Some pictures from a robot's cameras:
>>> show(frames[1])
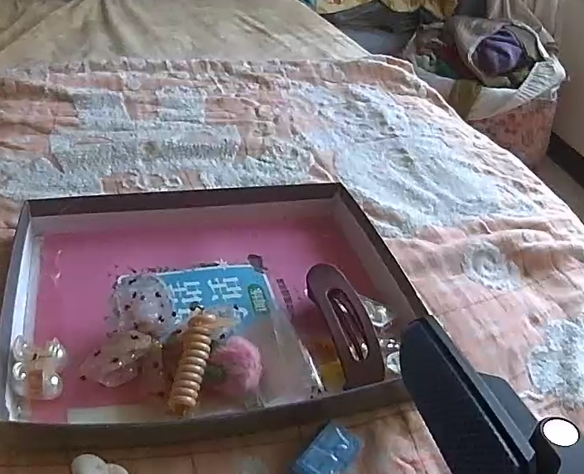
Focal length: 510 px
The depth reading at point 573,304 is 473 mm.
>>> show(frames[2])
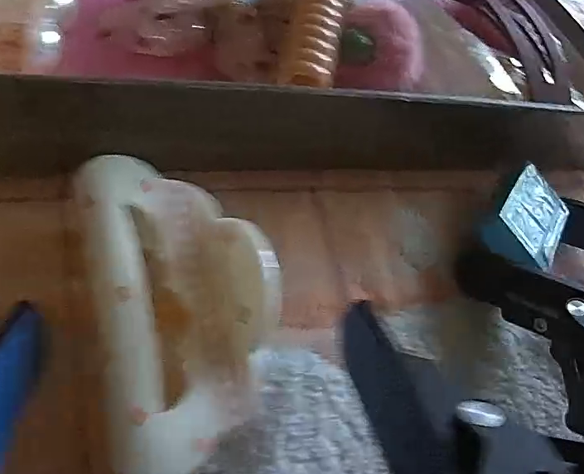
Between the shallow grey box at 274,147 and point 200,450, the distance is 91 mm.
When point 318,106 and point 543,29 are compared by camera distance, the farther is point 543,29.
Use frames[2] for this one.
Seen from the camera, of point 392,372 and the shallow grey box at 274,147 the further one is the shallow grey box at 274,147.
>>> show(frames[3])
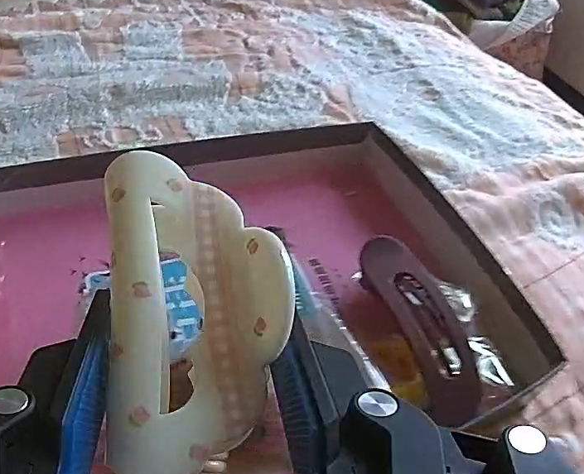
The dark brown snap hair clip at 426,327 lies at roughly 244 mm from the camera.
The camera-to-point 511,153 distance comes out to 446 mm.
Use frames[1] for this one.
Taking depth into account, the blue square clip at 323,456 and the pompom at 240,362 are 82 mm apart.
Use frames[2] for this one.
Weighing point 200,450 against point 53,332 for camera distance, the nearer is point 200,450.
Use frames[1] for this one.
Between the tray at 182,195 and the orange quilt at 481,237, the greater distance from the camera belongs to the orange quilt.
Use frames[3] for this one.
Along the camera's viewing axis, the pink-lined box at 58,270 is 273 mm out.
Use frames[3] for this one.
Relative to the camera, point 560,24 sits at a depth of 1535 mm.
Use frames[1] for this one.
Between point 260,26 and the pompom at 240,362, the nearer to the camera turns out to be the pompom at 240,362.
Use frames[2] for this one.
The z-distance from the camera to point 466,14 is 230 mm.
